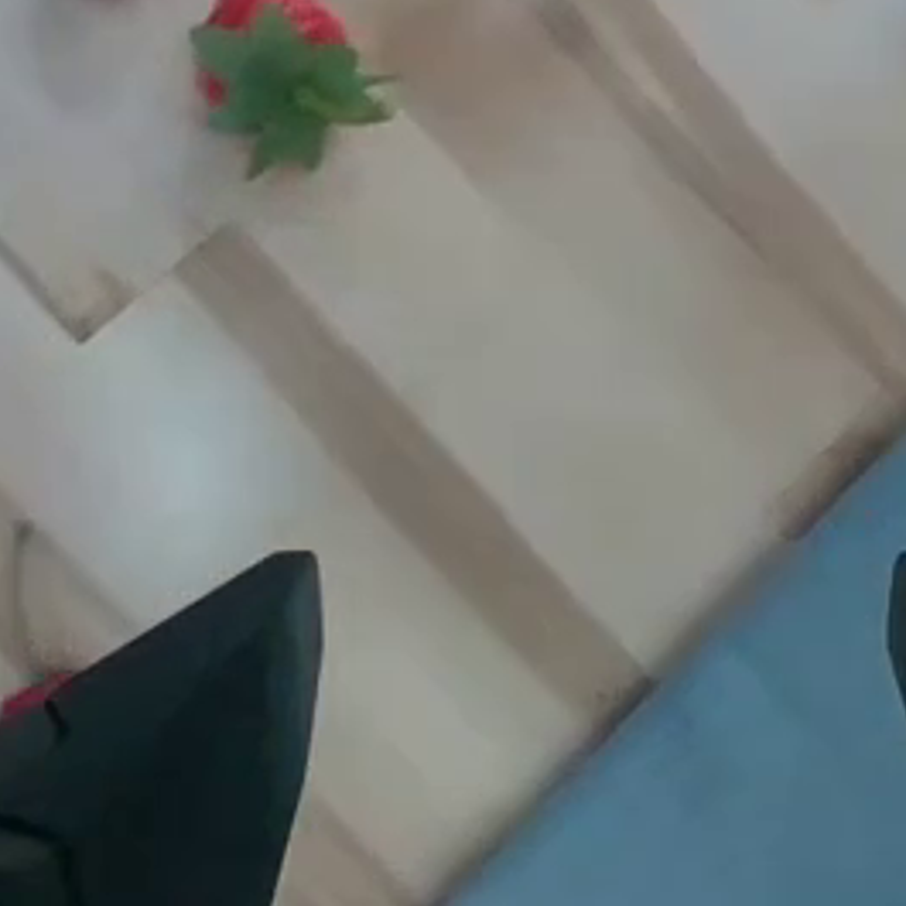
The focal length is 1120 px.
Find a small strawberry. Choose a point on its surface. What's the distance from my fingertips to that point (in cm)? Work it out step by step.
Where the fingertips would meet: pixel (637, 599), depth ≈ 10.9 cm
Small strawberry: pixel (282, 76), depth ≈ 22.0 cm
Ahead = object depth - fingertip depth = 22.0 - 10.9 = 11.1 cm
Right of the fingertips ≈ -5.9 cm
Down from the fingertips ≈ -8.4 cm
Total distance = √(ahead² + right² + down²) = √(11.1² + (-5.9)² + (-8.4)²) = 15.1 cm
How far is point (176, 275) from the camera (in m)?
0.243
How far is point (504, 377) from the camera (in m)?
0.250
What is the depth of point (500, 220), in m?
0.250
